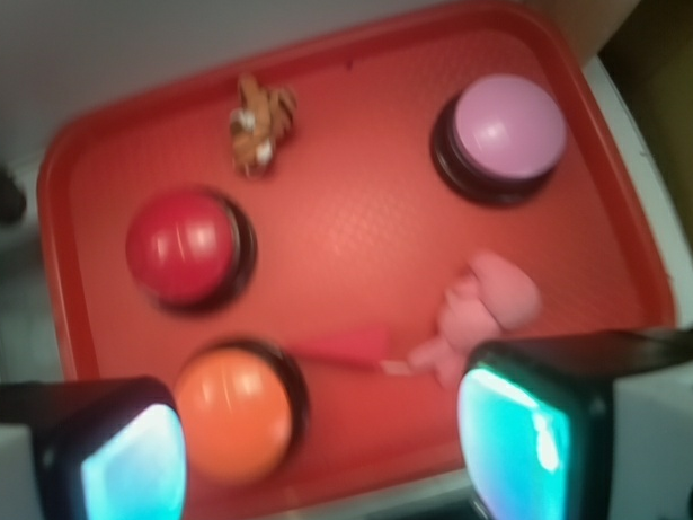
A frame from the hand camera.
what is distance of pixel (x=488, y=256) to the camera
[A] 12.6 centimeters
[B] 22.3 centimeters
B
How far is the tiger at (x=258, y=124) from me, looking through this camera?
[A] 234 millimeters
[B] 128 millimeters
A
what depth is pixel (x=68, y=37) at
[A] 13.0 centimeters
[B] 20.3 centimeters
B
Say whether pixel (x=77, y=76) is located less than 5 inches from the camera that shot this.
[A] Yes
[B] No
B
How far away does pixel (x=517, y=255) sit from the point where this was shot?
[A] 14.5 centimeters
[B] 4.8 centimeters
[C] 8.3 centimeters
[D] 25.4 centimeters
D
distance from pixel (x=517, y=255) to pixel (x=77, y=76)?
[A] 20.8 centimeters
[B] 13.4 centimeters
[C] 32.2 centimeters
C
